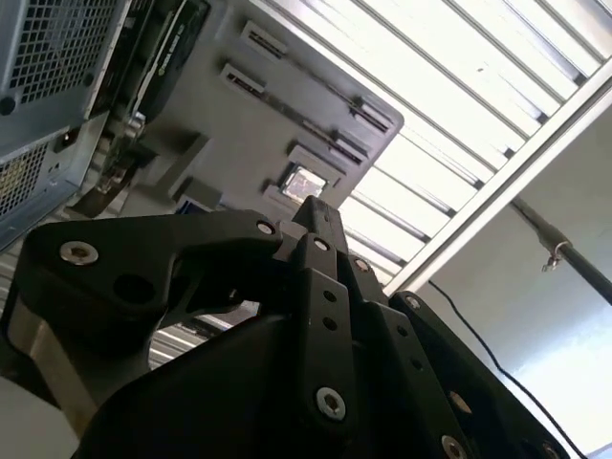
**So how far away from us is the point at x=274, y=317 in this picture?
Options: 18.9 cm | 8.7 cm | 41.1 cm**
8.7 cm

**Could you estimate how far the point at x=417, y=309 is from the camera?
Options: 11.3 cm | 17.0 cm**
11.3 cm

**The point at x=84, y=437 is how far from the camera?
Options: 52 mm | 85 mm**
52 mm

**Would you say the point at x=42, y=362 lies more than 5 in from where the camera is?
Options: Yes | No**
No

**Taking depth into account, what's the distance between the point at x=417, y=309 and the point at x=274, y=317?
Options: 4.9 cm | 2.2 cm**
4.9 cm

